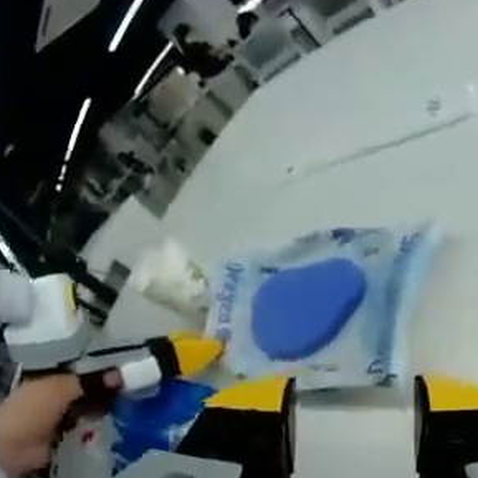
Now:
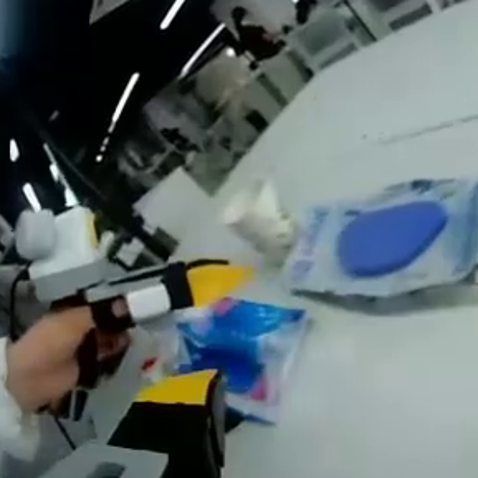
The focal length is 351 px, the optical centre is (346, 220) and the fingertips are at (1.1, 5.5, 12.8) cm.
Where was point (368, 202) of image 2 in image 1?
[284, 257]
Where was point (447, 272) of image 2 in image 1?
[361, 368]
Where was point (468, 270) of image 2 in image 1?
[383, 375]
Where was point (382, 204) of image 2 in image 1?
[301, 259]
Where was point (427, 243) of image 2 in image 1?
[343, 321]
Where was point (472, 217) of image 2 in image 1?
[391, 295]
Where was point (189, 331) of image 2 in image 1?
[117, 413]
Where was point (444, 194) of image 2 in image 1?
[366, 250]
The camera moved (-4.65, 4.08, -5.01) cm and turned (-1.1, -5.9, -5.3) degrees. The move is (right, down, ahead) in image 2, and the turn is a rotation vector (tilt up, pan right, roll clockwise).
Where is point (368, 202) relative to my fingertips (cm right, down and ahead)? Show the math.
In image 1: (284, 257)
Lens distortion: small
With the camera's turn undone = (284, 257) rotated by (1.1, 5.9, 5.3) degrees = (318, 246)
Disparity in x = 318 − 368 = -50 px
Pixels from centre = 318 − 346 = -28 px
Depth = (focal length × move right − pixels from centre × move ahead) ÷ disparity = (351 × (-4.65) − (-28) × (-5.01)) ÷ (-50) = (-1632.15 − 140.28) ÷ (-50) = -1772.43 ÷ (-50) = 35.4 cm
Right of the camera = (x − centre x) × depth ÷ focal length = (368 − 346) × 35.4 ÷ 351 = 2.2 cm
Down from the camera = (y − centre y) × depth ÷ focal length = (202 − 220) × 35.4 ÷ 351 = -1.8 cm
Offset = (right, down, depth) − fingertips = (2.2, -1.8, 35.4) − (1.1, 5.5, 12.8) = (1.1, -7.3, 22.6) cm
Would closing now pinch that exact spot? no
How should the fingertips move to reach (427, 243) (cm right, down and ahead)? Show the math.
In image 1: (343, 321)
Lens distortion: small
With the camera's turn undone = (343, 321) rotated by (1.1, 5.9, 5.3) degrees = (370, 315)
Disparity in y = 315 − 243 = 72 px
Pixels from centre = 315 − 220 = 95 px
Depth = (focal length × move down − pixels from centre × move ahead) ÷ disparity = (351 × 4.08 − 95 × (-5.01)) ÷ 72 = (1432.08 − (-475.95)) ÷ 72 = 1908.03 ÷ 72 = 26.5 cm
Right of the camera = (x − centre x) × depth ÷ focal length = (427 − 346) × 26.5 ÷ 351 = 6.1 cm
Down from the camera = (y − centre y) × depth ÷ focal length = (243 − 220) × 26.5 ÷ 351 = 1.7 cm
Offset = (right, down, depth) − fingertips = (6.1, 1.7, 26.5) − (1.1, 5.5, 12.8) = (5.0, -3.8, 13.7) cm
Would closing now pinch that exact spot? no
